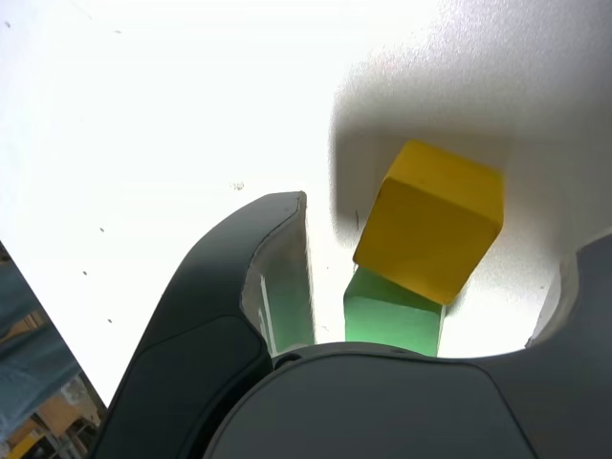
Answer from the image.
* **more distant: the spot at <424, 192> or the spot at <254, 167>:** spot at <254, 167>
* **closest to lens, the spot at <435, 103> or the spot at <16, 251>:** spot at <435, 103>
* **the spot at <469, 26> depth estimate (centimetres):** 12.5
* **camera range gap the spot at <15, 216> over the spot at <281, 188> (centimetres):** 14.1
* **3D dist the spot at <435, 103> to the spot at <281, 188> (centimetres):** 8.5
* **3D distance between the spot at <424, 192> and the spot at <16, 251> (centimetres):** 41.6
